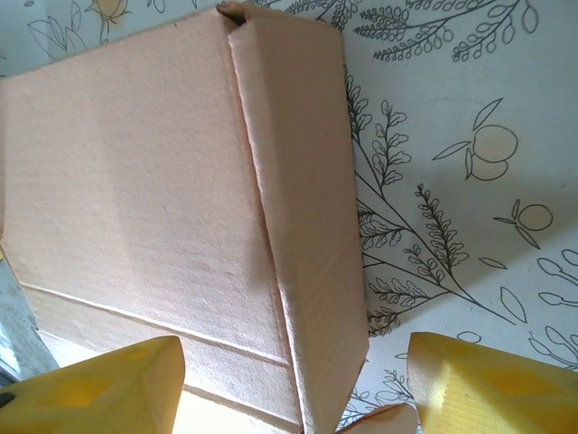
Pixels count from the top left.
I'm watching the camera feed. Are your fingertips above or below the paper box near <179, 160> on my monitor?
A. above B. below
B. below
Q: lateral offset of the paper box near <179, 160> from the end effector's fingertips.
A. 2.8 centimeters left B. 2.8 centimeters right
A. 2.8 centimeters left
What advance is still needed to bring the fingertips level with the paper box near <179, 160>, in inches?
0.4 inches
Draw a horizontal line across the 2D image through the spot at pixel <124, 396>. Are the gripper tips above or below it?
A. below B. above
B. above
